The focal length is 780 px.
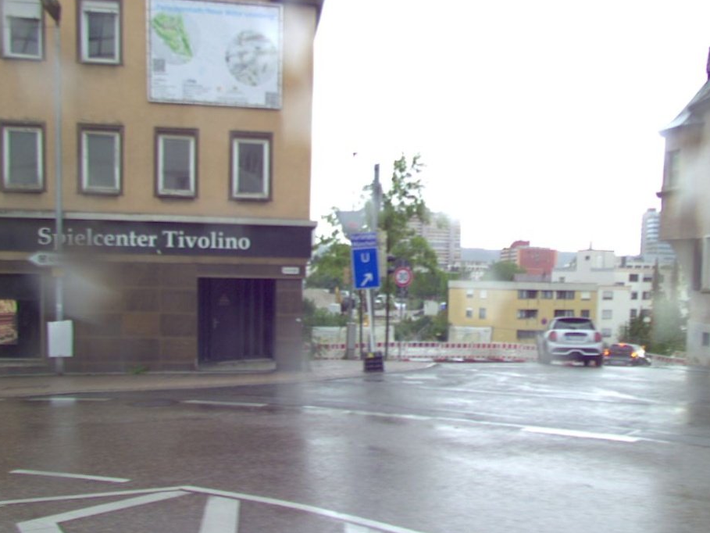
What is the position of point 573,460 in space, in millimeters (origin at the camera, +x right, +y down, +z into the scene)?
(2255, 1939, 7798)

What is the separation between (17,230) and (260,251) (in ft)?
18.3

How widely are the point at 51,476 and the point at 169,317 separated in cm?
452

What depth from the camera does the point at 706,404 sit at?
12119 millimetres

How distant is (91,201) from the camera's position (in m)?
18.9

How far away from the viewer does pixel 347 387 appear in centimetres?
1475

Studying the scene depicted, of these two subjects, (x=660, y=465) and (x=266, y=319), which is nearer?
(x=660, y=465)

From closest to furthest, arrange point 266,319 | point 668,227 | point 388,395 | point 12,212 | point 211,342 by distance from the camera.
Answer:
point 388,395, point 12,212, point 211,342, point 266,319, point 668,227

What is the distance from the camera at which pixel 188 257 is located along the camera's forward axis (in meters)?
19.2

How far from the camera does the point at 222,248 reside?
19231 millimetres

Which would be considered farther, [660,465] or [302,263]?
[302,263]

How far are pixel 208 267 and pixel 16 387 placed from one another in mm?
5130

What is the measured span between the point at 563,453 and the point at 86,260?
13511 mm

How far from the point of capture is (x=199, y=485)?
737 inches

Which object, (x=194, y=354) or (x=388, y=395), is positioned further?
(x=194, y=354)

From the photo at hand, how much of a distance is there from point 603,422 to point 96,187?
15718mm

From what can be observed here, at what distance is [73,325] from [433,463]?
1320 cm

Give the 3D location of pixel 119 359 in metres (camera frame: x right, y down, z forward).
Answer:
(-5.72, 2.22, 19.03)

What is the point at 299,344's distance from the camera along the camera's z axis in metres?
19.7

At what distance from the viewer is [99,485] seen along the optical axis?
60.0 feet

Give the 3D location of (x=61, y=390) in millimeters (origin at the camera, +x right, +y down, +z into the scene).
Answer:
(-5935, 2454, 15838)

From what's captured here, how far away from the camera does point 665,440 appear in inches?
349

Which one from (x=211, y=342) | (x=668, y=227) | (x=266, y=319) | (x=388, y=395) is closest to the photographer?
(x=388, y=395)
